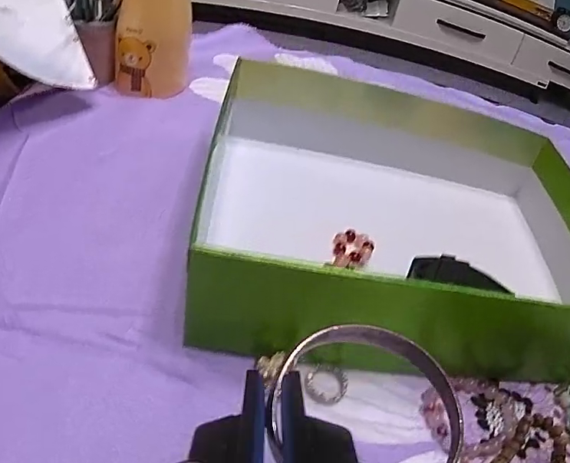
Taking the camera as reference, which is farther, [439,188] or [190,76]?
[190,76]

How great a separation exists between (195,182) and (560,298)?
0.959ft

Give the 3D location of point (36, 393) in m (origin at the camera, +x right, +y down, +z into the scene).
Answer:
(-0.119, 0.076, 0.193)

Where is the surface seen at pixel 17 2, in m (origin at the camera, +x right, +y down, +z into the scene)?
(-0.249, -0.222, 0.355)

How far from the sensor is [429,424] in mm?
227

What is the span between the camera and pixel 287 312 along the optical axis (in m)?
0.211

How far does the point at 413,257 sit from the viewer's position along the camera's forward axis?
1.046 feet

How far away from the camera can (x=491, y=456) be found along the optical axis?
218 mm

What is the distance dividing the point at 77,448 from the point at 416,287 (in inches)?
6.60

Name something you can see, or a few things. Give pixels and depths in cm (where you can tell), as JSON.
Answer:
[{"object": "purple cloth", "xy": [24, 269], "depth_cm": 24.4}, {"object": "silver bangle", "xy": [436, 379]}]

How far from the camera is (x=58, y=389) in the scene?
0.198 m

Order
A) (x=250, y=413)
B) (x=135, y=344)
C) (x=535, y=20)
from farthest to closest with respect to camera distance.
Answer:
(x=535, y=20) → (x=135, y=344) → (x=250, y=413)

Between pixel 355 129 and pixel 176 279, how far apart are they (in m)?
0.196

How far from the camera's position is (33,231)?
0.873ft

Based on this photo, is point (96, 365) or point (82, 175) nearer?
point (96, 365)

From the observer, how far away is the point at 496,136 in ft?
1.215

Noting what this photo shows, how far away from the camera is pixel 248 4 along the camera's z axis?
1.734 meters

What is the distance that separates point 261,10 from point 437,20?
0.729 metres
